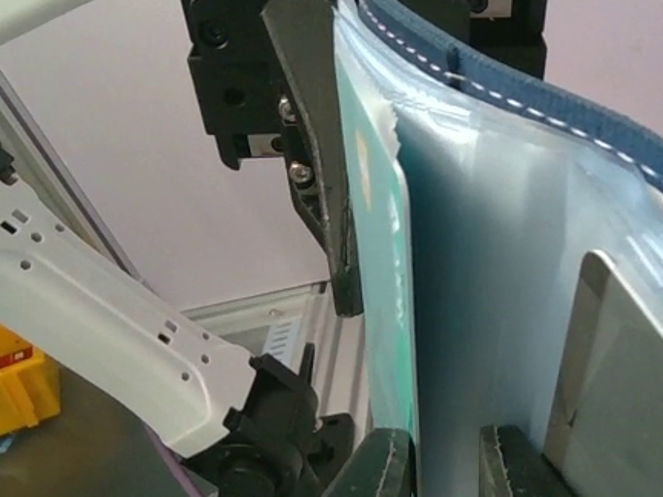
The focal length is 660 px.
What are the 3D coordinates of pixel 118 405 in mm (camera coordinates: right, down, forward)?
(-221, 167, 752)

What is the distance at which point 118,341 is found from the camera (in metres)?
0.410

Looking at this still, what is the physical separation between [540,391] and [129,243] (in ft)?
2.494

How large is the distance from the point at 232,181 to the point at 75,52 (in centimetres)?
19.0

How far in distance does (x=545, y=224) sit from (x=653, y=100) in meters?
0.611

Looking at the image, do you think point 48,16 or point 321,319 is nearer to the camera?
point 48,16

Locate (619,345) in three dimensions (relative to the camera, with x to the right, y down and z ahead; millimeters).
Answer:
(31, 11, 67)

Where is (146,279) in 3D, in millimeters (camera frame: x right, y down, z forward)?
(-215, 37, 832)

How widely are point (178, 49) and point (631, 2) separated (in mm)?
424

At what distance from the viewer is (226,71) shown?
18.7 centimetres

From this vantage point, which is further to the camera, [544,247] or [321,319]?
[321,319]

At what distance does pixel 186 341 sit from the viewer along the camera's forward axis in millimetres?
436

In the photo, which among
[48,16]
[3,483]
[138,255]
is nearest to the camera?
[48,16]

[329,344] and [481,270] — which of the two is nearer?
[481,270]

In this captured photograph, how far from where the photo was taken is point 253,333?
0.765m

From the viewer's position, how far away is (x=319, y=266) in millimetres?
782

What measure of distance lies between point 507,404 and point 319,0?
0.371ft

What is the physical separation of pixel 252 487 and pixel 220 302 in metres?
0.411

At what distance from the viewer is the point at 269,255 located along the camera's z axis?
2.570ft

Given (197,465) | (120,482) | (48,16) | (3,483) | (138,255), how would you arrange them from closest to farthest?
1. (48,16)
2. (197,465)
3. (120,482)
4. (3,483)
5. (138,255)

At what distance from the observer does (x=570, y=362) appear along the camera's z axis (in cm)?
7.6

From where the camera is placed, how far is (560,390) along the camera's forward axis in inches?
3.10

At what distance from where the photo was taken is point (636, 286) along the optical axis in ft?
0.209
